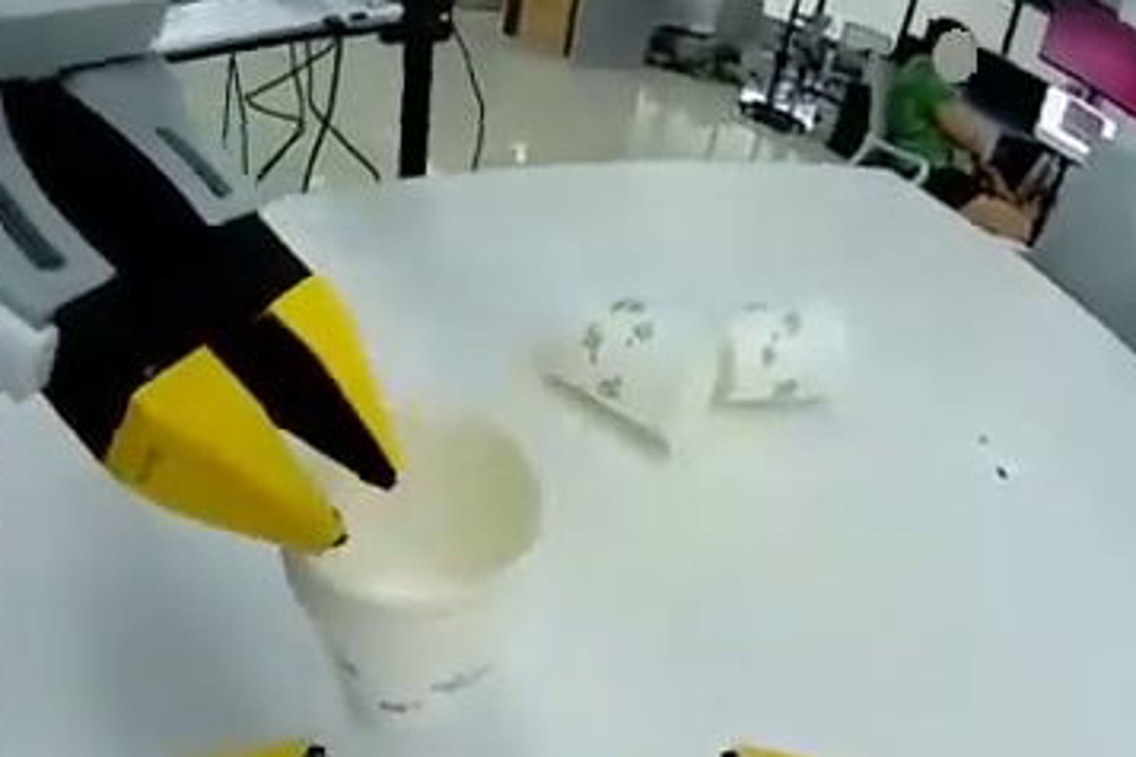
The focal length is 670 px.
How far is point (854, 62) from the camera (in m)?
3.442
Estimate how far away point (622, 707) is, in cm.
24.4
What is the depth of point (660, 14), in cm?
404.5
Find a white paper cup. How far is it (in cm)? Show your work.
Location: (402, 663)
Edges: (311, 616), (540, 498)
Size in pixels = √((540 − 311)² + (616 − 498)²) = 258 px
True size ≈ 7.1 cm
Distance = focal length × true size / size in pixels = 670 × 7.1 / 258 = 18.4 cm
